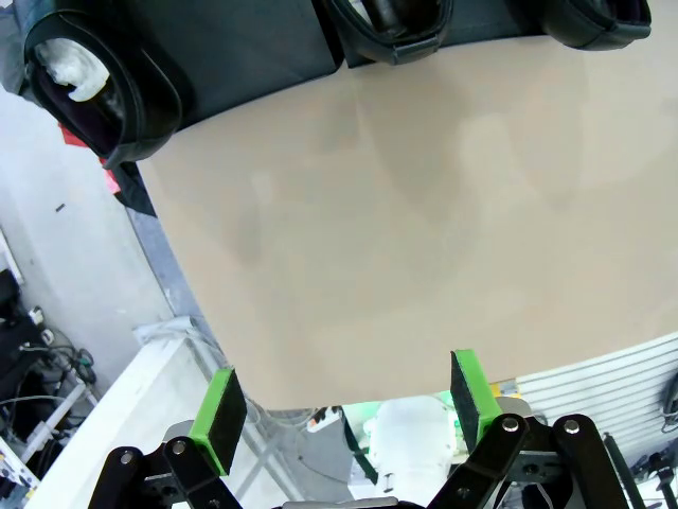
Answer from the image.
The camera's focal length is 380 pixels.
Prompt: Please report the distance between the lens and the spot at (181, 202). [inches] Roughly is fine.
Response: around 15 in

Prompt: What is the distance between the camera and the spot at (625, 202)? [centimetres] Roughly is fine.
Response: around 33 cm

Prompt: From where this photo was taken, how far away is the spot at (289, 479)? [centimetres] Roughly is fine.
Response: around 202 cm

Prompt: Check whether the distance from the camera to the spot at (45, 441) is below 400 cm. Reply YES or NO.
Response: YES

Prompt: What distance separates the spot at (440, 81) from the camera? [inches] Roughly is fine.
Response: around 12 in

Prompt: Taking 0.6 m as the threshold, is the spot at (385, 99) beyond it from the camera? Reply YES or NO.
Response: NO

